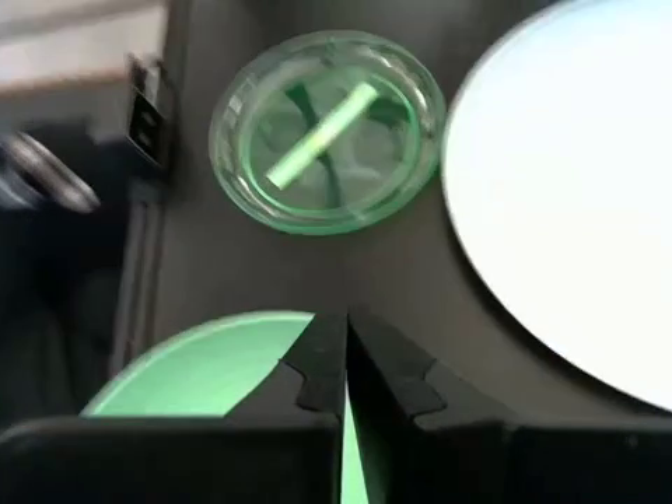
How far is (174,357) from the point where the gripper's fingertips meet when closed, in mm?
153

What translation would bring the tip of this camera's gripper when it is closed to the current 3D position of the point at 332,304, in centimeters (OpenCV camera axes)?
(-0.5, 1.3, 16.6)

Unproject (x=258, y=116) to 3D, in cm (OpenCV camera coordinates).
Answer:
(-5.9, -10.1, 33.7)

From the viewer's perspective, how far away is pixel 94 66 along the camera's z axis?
396mm

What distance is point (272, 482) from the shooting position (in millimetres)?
36

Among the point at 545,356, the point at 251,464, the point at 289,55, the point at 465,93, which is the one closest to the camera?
the point at 251,464

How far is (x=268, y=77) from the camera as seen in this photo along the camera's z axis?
13.69 inches

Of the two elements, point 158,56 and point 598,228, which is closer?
point 598,228

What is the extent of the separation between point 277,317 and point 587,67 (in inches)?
9.67

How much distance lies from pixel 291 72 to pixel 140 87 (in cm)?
11.4

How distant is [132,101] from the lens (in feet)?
0.98

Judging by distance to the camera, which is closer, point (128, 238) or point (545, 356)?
point (545, 356)

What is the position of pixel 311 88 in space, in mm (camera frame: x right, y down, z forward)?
(-19, -121, 337)

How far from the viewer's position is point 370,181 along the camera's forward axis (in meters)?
0.30

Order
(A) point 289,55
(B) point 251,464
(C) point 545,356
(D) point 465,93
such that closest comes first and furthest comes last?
1. (B) point 251,464
2. (C) point 545,356
3. (D) point 465,93
4. (A) point 289,55

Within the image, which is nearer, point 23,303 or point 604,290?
point 604,290

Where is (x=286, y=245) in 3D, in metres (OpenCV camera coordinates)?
(-0.033, -0.004, 0.295)

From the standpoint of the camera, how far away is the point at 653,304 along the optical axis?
0.24m

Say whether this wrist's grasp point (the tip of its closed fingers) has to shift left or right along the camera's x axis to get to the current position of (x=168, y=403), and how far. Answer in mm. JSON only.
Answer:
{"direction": "left", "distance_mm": 91}

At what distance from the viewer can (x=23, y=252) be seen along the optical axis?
13.12 inches

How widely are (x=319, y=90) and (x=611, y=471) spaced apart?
32.9 centimetres

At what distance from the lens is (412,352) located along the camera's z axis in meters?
0.08

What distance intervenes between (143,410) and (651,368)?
9.83 inches

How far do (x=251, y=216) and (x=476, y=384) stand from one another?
6.85 inches

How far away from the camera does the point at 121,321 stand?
296mm

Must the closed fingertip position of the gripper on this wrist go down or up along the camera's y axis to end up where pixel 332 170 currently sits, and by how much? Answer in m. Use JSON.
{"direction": "up", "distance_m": 0.074}

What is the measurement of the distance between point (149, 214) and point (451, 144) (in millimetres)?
213
